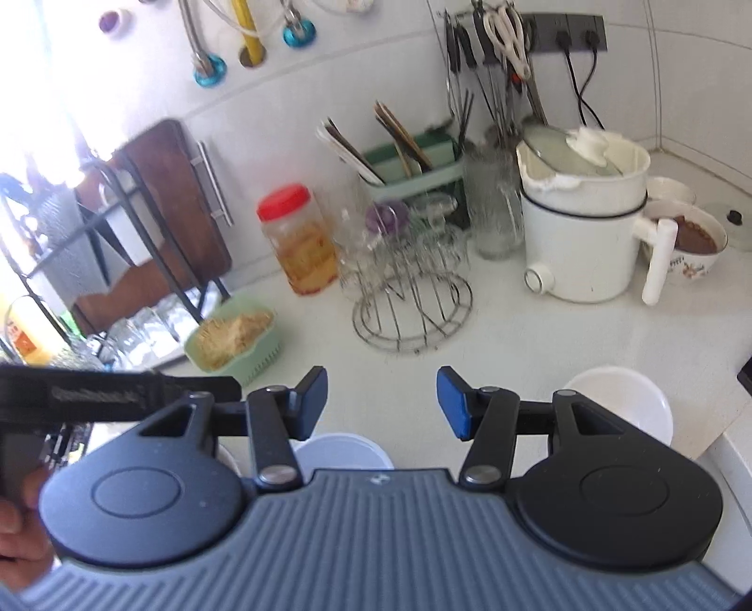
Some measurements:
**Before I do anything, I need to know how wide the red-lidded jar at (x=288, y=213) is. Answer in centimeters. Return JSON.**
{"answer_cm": 9.1}

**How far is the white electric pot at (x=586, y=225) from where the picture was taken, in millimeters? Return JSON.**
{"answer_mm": 323}

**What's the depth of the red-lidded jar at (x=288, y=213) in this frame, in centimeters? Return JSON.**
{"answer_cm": 51.2}

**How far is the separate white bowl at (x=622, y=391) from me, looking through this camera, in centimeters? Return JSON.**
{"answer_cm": 26.1}

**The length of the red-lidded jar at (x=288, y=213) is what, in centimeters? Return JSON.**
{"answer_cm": 18.1}

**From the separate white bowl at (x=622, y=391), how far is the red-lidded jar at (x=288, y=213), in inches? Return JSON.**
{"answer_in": 19.5}

